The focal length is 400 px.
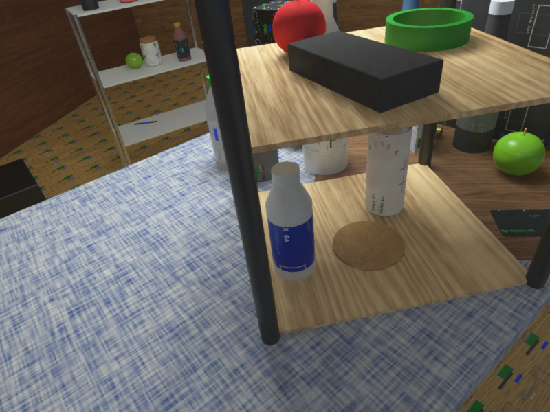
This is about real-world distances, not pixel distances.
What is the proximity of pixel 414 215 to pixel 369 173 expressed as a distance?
0.09m

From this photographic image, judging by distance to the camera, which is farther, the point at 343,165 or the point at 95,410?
the point at 343,165

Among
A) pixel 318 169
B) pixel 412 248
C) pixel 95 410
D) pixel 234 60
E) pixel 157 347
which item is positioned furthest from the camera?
pixel 318 169

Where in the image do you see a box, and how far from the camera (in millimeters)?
(366, 69), 317 millimeters

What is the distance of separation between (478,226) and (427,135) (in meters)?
0.17

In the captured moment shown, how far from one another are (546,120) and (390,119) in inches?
18.80

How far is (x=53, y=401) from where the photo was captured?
0.39 m

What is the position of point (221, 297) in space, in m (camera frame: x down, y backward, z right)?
(0.110, -0.479, -0.065)

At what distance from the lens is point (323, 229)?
549 mm

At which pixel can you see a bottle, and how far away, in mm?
(290,223), 426 mm

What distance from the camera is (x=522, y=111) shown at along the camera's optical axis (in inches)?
25.61

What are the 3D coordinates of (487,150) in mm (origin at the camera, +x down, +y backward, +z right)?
(-95, -677, 361)

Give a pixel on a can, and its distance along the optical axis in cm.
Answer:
(387, 171), 50.9 cm

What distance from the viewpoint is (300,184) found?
1.388 ft

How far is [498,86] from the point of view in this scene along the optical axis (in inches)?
13.16

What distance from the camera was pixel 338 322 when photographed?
0.43 m

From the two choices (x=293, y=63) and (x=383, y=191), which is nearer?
(x=293, y=63)

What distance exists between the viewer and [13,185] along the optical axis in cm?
151.8

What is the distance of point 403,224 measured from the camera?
0.54 m

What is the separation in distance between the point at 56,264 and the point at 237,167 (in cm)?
40.3
